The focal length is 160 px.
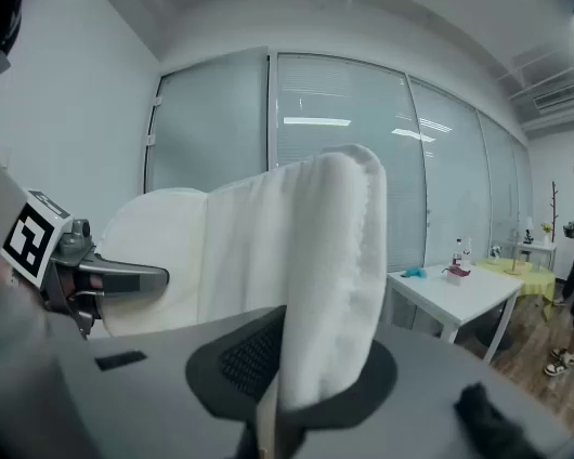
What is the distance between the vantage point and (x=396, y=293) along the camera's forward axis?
3.243 feet

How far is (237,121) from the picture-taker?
0.930 meters

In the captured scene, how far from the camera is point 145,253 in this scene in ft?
0.525

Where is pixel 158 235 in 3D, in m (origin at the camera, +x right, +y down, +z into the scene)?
(-0.154, 0.008, 0.169)

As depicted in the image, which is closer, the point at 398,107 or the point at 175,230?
the point at 175,230

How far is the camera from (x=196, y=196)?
20.3 cm

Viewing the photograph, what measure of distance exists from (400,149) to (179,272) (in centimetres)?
139.1

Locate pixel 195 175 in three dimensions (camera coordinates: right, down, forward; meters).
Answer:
(-0.603, -0.349, 0.970)

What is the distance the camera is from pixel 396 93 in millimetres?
920

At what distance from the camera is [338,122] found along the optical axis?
961 millimetres

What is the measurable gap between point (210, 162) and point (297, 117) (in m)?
0.645

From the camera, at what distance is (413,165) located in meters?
0.975

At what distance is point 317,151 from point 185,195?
0.970m

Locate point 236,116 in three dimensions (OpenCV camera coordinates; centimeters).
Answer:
(-33.8, -74.5, 92.7)

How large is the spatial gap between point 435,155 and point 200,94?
73.94 inches

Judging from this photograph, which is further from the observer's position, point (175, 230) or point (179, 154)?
point (179, 154)

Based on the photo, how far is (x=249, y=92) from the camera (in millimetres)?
908

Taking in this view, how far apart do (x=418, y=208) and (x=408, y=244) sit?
0.278 m

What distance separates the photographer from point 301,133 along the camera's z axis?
97.0 cm

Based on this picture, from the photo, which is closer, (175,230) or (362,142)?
(175,230)

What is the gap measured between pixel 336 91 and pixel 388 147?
55.7cm
